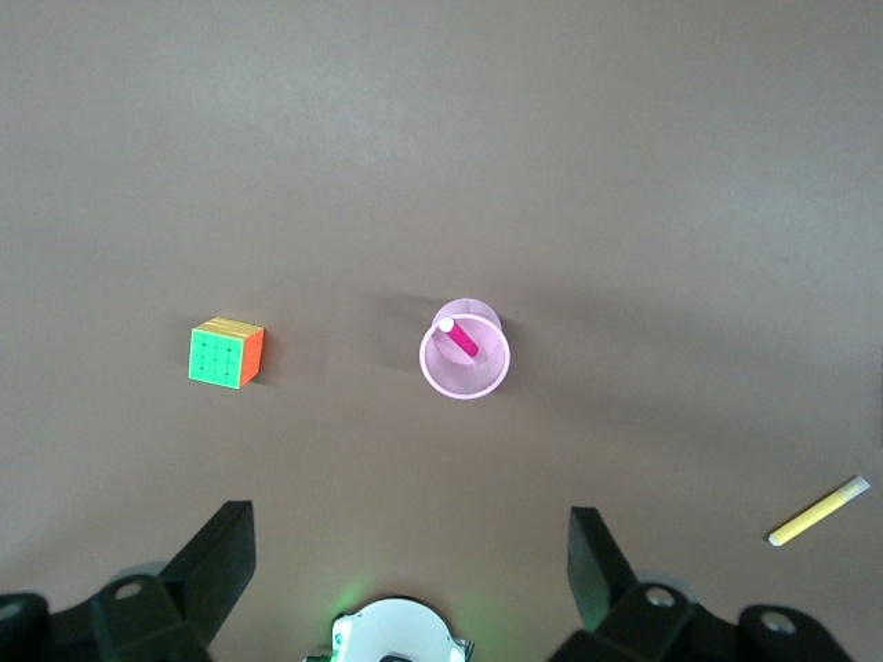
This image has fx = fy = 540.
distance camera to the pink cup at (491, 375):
55.2 cm
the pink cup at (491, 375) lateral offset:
right: 5.7 cm
